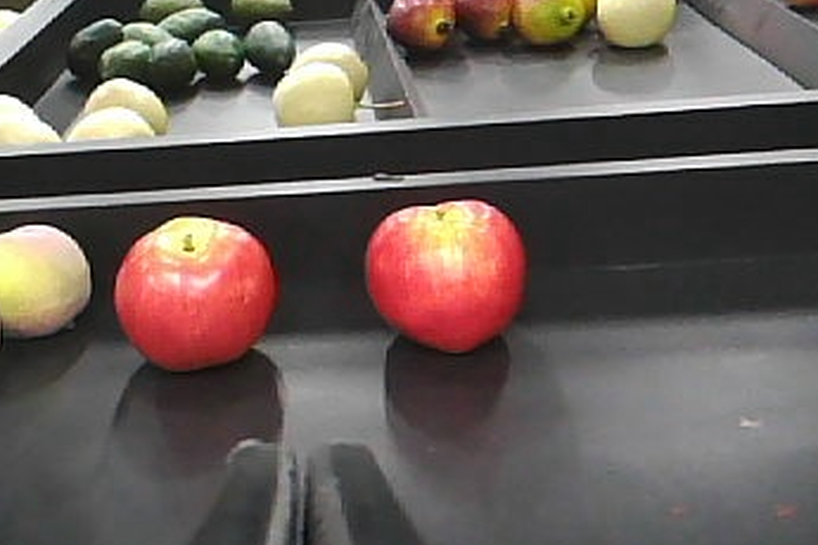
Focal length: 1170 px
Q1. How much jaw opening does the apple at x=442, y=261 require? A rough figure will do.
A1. 9 centimetres

